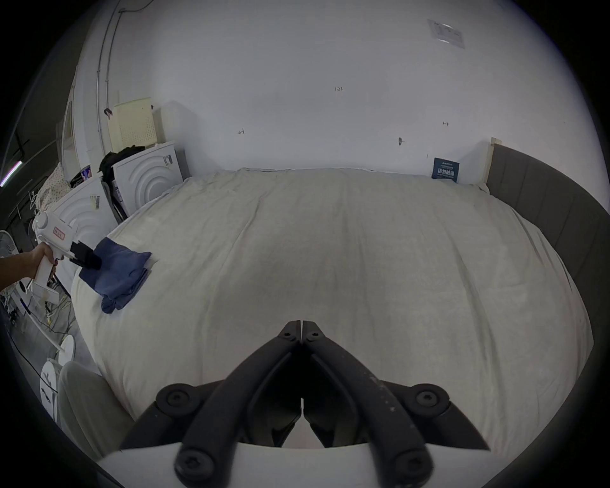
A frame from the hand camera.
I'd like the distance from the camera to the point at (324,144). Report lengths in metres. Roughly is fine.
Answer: 0.95 metres
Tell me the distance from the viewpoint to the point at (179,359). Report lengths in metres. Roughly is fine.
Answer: 0.19 metres
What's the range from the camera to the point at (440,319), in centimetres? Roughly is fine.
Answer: 21 centimetres
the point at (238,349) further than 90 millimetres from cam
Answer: yes
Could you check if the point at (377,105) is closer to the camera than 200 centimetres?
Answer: yes
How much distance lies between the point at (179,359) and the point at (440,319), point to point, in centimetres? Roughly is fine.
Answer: 40 centimetres
